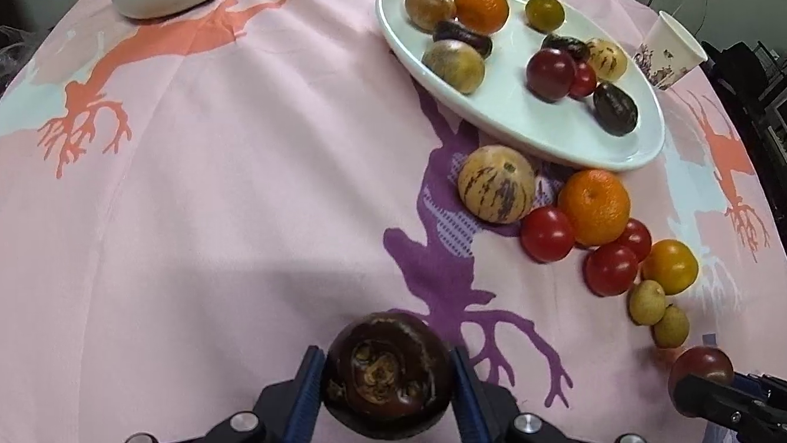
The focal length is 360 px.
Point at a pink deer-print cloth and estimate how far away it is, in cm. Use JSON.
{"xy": [183, 200], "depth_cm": 16.9}
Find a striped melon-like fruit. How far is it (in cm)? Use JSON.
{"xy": [497, 179], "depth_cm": 16.6}
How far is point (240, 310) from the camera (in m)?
0.157
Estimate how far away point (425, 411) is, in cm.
10.0
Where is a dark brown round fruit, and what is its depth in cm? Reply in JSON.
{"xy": [386, 376], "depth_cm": 10.4}
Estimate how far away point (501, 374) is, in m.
0.165
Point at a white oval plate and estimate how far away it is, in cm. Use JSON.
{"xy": [562, 131], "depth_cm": 22.5}
